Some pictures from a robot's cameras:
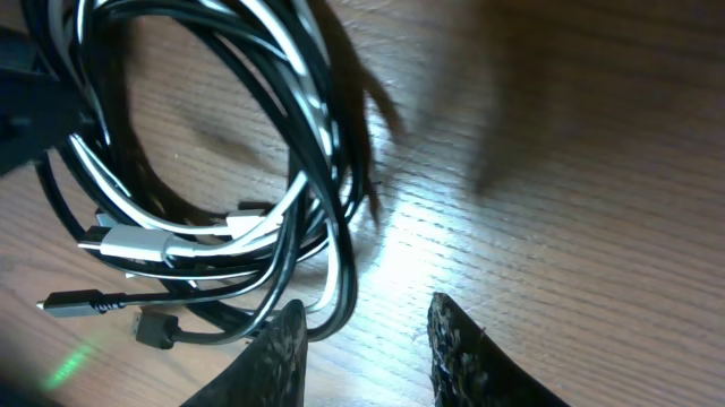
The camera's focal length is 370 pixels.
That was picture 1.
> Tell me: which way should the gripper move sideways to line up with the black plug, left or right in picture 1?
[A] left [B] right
[A] left
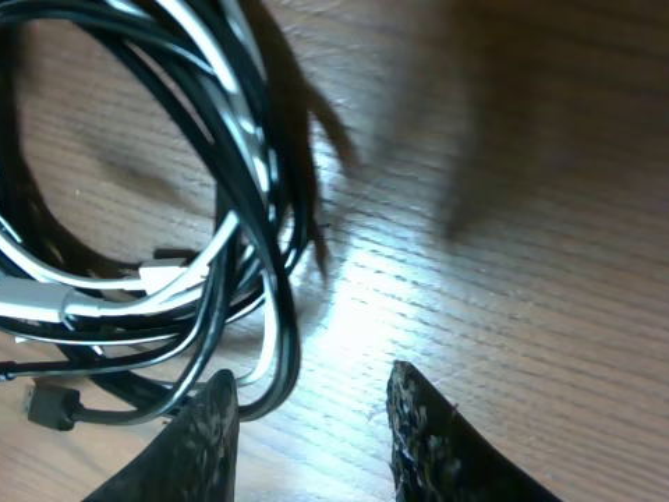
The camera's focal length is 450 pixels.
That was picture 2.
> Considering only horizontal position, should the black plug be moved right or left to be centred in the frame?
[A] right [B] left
[A] right
